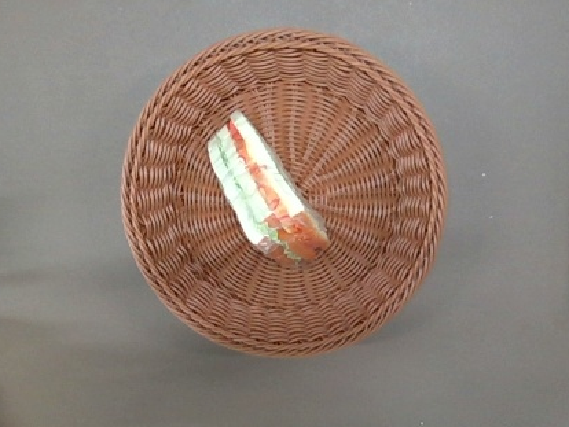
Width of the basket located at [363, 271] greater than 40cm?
no

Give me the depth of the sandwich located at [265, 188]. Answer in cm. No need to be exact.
42cm

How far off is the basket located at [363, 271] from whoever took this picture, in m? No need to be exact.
0.53m

